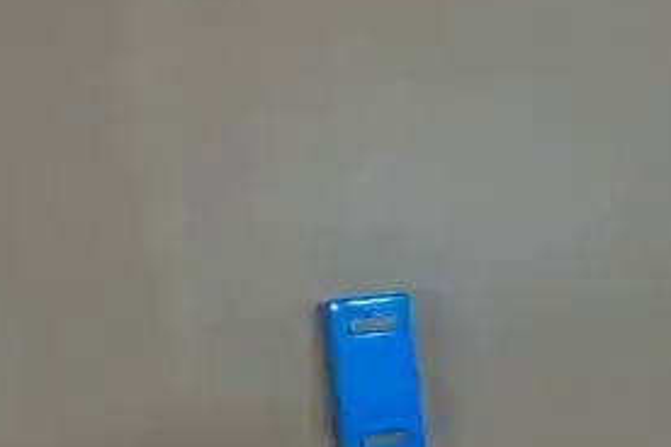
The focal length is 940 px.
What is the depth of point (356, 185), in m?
0.62
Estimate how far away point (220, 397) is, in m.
0.62
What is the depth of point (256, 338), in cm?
62.1
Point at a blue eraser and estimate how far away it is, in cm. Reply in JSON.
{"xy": [373, 355], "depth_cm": 59.0}
